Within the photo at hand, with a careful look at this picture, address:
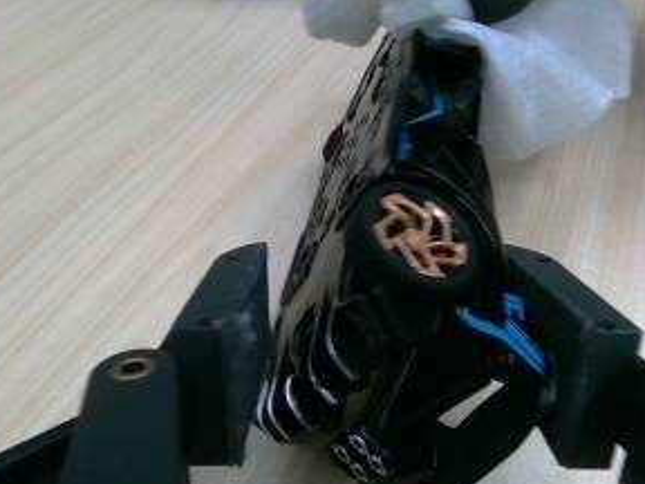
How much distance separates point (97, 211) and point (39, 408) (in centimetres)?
7.6

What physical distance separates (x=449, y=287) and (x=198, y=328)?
1.42 inches

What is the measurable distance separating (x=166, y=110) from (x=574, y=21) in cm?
16.9

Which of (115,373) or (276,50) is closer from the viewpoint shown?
(115,373)

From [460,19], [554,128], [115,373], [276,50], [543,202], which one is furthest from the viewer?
[276,50]

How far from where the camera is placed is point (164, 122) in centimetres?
21.8

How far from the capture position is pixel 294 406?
81 millimetres

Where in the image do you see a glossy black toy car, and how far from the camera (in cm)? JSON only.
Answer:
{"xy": [390, 305], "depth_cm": 6.9}

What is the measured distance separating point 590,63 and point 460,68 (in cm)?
4.7

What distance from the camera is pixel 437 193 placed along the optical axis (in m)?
0.078

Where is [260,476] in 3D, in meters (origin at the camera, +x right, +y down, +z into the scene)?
(-0.015, 0.059, 0.120)

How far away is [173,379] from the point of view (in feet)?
0.206

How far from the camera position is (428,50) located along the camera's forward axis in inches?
4.25

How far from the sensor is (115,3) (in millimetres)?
300

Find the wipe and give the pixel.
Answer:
[536, 70]

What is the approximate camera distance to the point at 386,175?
80 mm

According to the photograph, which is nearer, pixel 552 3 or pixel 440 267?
pixel 440 267

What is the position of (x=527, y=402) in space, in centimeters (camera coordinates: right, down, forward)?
(3.1, 2.4, 7.1)

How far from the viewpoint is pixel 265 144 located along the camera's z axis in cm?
20.4
